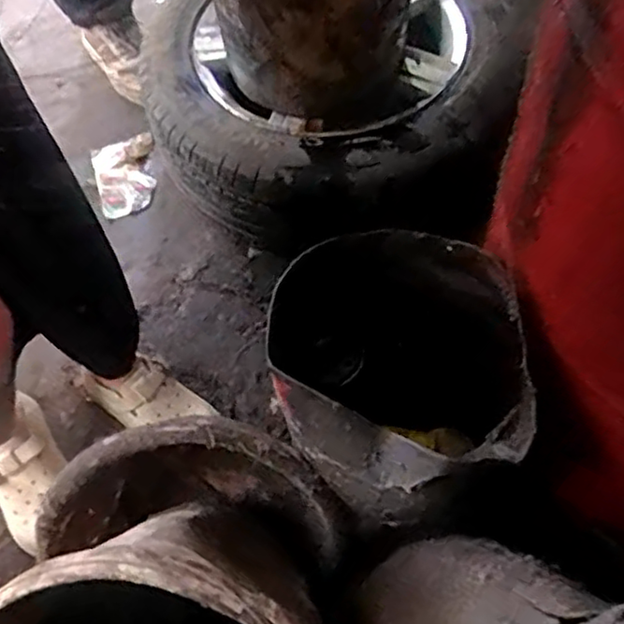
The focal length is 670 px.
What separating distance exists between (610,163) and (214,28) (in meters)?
0.74

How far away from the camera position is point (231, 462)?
0.82 m

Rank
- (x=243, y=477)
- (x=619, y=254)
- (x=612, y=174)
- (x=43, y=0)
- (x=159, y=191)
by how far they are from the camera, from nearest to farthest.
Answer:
1. (x=612, y=174)
2. (x=619, y=254)
3. (x=243, y=477)
4. (x=159, y=191)
5. (x=43, y=0)

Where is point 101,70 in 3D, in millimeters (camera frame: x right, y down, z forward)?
(-406, -466, 1285)

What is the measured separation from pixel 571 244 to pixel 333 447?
0.895 ft

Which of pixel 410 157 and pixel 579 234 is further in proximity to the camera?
pixel 410 157

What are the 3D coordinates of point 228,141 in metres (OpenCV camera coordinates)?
(-0.114, -0.233, 0.911)

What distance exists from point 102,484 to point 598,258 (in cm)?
58.6

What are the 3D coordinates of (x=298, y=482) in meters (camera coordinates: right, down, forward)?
(-0.014, 0.177, 0.691)

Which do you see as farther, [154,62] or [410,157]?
[154,62]

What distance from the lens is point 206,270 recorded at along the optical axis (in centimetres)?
108.1

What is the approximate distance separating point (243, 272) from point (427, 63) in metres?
0.42

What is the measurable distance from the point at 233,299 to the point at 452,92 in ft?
1.47

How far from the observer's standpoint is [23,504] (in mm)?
849

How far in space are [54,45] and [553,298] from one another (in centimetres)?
112.9

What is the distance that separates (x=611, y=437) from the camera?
653mm

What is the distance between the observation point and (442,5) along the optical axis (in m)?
1.02

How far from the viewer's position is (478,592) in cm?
59.6

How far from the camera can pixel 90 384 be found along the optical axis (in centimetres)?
97.8

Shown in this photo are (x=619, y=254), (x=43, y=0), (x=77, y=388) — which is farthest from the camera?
(x=43, y=0)

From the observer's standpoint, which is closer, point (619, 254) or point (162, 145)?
point (619, 254)

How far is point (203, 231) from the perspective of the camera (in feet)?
3.53

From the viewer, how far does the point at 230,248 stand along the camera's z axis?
106.6 cm
